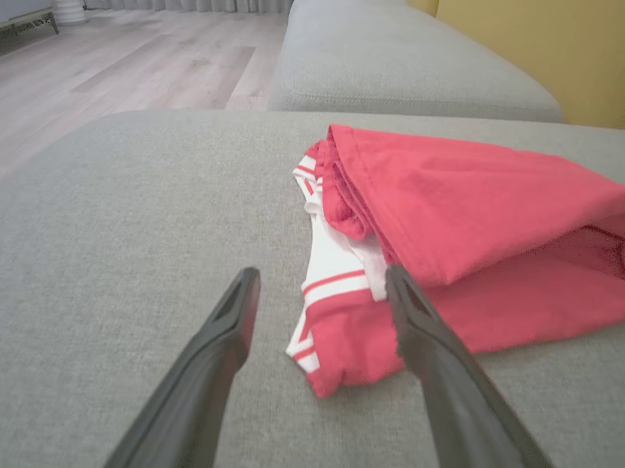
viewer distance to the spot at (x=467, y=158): 20.0 cm
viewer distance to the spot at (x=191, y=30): 244.3 cm
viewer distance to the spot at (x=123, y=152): 30.1 cm
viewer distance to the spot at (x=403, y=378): 14.6 cm
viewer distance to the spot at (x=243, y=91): 148.4 cm
